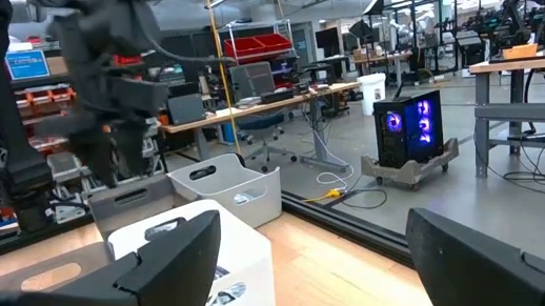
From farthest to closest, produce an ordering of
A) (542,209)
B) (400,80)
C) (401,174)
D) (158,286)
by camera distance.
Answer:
1. (400,80)
2. (401,174)
3. (542,209)
4. (158,286)

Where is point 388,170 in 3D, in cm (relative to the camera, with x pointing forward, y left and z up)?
(235.0, -80.9, -12.6)

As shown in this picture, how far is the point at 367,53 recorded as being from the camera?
166.82 inches

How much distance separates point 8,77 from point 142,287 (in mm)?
688

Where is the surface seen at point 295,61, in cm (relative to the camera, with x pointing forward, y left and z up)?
(323.5, -21.5, 86.0)

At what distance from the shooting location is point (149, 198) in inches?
24.40

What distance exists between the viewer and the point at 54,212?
67.6 centimetres

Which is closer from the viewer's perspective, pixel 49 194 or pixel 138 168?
pixel 138 168

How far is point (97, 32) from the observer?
382mm

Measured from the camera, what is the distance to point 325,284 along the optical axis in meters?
0.372

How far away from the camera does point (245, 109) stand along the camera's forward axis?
90.16 inches

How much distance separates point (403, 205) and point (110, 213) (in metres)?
1.834

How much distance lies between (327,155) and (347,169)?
0.898ft

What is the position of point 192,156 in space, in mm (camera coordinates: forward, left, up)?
(2857, 669, -29)

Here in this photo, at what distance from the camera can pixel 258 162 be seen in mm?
3443

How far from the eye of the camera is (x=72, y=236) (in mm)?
650

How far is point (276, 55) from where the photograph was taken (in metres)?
3.194

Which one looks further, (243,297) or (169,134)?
(169,134)

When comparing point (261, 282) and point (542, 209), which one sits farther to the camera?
point (542, 209)

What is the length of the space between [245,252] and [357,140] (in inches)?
132.15

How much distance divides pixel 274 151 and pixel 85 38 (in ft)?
10.094

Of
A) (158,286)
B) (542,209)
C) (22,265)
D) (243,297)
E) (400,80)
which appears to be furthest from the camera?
(400,80)

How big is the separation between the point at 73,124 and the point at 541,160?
9.361ft
